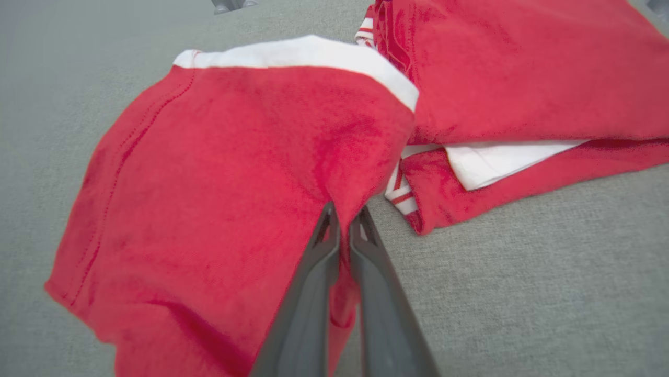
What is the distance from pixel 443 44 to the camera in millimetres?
165

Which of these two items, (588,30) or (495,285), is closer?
(495,285)

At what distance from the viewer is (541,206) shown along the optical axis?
0.14m

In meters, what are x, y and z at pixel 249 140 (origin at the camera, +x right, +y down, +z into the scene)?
(-0.043, -0.024, 0.133)

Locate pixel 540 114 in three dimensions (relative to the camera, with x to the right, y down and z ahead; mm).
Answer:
(114, -39, 139)

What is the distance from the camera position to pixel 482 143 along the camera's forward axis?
0.14m

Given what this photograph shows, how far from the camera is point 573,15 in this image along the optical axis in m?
0.16

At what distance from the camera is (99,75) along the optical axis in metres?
0.27

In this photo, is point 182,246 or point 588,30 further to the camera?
point 588,30

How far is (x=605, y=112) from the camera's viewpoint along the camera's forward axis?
0.451 ft

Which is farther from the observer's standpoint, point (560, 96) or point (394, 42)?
point (394, 42)

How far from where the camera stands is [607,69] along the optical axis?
0.14m

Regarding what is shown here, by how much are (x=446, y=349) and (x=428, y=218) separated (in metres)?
0.07

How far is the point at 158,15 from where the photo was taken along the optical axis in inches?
22.46

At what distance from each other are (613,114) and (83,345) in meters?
0.34

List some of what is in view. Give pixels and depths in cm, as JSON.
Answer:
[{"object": "fabric", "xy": [208, 183], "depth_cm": 13.3}]

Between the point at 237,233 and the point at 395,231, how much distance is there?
8.7cm

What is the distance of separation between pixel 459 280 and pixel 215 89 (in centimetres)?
16.6
